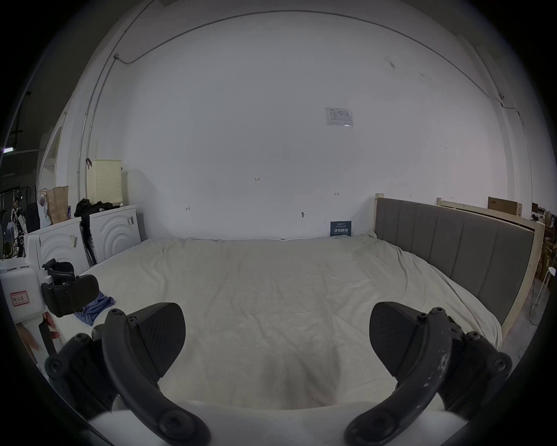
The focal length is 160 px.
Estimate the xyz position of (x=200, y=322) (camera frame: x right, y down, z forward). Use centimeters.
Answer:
(-23.1, 29.3, 39.6)

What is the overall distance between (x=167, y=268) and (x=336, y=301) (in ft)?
2.63

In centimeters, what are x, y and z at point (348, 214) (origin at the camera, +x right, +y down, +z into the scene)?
(55.2, -7.2, 122.6)

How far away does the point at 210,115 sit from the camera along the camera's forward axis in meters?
1.12

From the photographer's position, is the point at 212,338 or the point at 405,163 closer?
the point at 212,338

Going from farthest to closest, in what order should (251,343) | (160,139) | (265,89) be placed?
(160,139) > (265,89) > (251,343)

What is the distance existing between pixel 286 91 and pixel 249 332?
1.52 metres

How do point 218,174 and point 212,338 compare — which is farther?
point 218,174

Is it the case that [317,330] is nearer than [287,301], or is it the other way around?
[317,330]

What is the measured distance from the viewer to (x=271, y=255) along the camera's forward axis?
3.015 feet

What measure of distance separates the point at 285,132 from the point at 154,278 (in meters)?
1.25

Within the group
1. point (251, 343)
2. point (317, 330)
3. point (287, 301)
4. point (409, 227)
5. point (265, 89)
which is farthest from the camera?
point (265, 89)

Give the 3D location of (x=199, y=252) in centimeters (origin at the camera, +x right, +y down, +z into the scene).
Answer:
(-50.3, 18.1, 95.7)

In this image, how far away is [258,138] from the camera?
115.0 centimetres

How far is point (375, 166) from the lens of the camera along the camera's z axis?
1138 mm

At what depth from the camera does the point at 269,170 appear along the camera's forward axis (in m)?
1.19

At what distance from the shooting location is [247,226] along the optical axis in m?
1.28

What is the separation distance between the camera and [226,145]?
1.17 meters

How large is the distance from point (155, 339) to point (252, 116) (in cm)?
140.0

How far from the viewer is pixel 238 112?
1.11 metres

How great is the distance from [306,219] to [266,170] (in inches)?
18.96

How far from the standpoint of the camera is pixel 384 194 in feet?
3.85

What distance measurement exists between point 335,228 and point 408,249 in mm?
619
